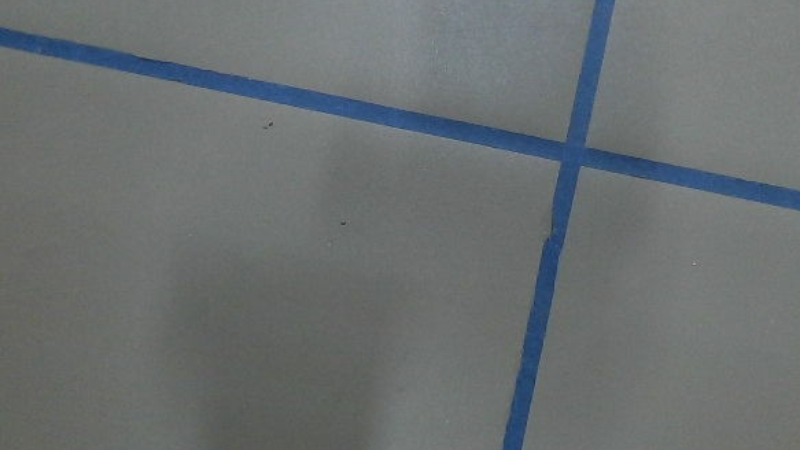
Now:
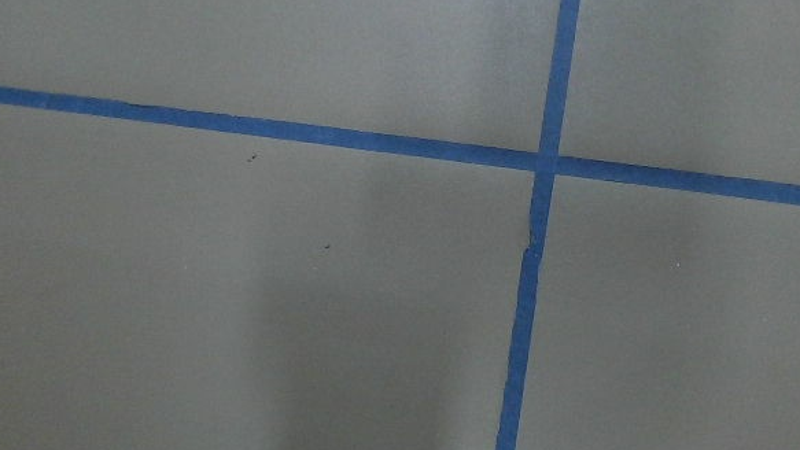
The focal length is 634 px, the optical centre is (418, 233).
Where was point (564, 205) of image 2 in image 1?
[587, 196]
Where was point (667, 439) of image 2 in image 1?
[672, 434]
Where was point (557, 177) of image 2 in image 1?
[582, 169]
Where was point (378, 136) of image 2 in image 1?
[403, 113]
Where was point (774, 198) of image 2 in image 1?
[789, 204]
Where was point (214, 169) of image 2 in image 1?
[226, 134]
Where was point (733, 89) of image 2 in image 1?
[757, 95]
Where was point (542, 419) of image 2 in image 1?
[552, 409]
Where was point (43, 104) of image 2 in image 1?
[38, 50]
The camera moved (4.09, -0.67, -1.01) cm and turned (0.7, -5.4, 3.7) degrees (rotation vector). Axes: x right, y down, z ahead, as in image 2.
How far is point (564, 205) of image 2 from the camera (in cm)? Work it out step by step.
In image 1: (587, 196)
Lens distortion: small
Without the rotation = (587, 196) rotated by (-0.7, 5.4, -3.7) degrees = (650, 190)
Shift in x = 650 − 564 = 86 px
Pixels from centre = 650 − 418 = 232 px
Depth = (focal length × move right − pixels from centre × move ahead) / shift = (634 × 4.09 − 232 × (-1.01)) / 86 = (2593.06 − (-234.32)) / 86 = 2827.38 / 86 = 32.9 cm
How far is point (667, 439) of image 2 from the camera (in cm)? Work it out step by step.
In image 1: (672, 434)
Lens distortion: small
Without the rotation = (672, 434) rotated by (-0.7, 5.4, -3.7) degrees = (759, 432)
Shift in x = 759 − 667 = 92 px
Pixels from centre = 759 − 418 = 341 px
Depth = (focal length × move right − pixels from centre × move ahead) / shift = (634 × 4.09 − 341 × (-1.01)) / 92 = (2593.06 − (-344.41)) / 92 = 2937.47 / 92 = 31.9 cm
